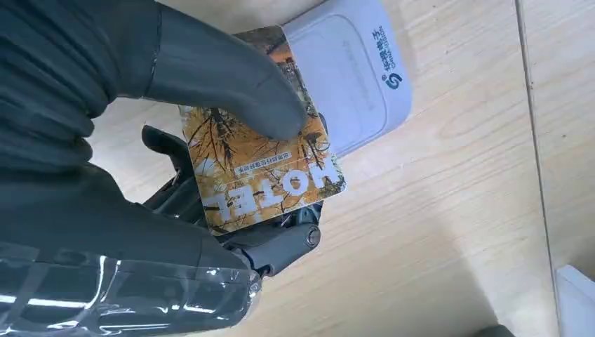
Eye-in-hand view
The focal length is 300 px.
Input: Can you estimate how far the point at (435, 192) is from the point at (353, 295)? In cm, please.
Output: Approximately 13 centimetres.
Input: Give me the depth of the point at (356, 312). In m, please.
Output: Approximately 0.31 metres.
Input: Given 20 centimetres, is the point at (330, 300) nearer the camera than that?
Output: No.
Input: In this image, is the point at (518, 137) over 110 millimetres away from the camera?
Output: Yes.
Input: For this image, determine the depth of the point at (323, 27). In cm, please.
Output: Approximately 16 centimetres.
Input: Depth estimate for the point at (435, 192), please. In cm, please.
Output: Approximately 25 centimetres.
